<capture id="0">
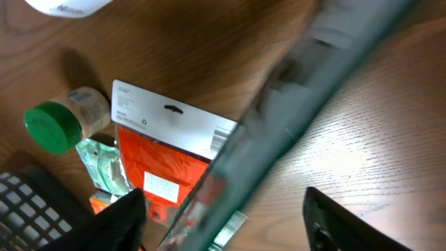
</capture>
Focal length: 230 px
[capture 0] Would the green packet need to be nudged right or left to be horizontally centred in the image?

right

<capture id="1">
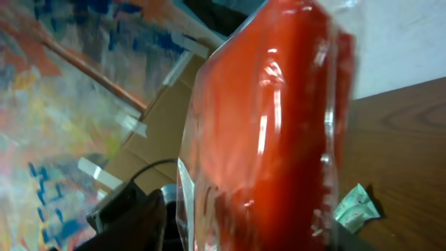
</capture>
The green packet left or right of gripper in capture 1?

right

